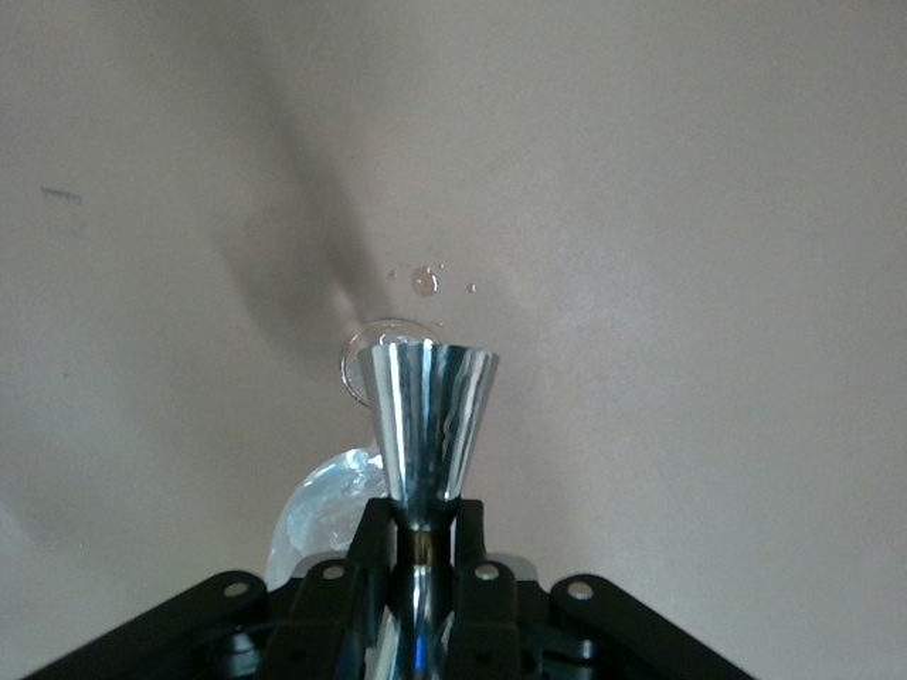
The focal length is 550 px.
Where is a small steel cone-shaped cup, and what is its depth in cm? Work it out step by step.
Position in the image: (427, 386)
Edges: (424, 340), (458, 498)
Apparent size = sqrt((458 - 424)^2 + (498 - 340)^2) = 162 px
Real size ≈ 4.4 cm
Depth = focal length * real size / apparent size = 550 * 4.4 / 162 = 14.9 cm
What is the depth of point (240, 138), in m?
0.28
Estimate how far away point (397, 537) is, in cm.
14.9
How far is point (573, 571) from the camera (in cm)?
45.2
